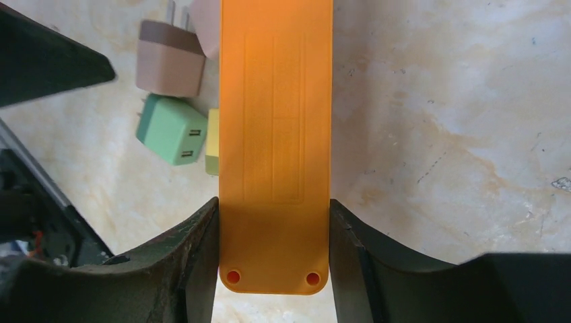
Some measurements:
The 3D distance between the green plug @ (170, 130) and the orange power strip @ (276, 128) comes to 113 mm.
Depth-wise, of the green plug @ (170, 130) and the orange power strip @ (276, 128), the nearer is the orange power strip.
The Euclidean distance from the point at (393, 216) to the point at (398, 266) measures 107 mm.
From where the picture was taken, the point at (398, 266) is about 65 mm away.
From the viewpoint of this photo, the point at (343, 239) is 105 mm away.
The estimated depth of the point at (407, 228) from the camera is 162 mm.
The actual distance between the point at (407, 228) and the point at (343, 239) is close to 75 mm.
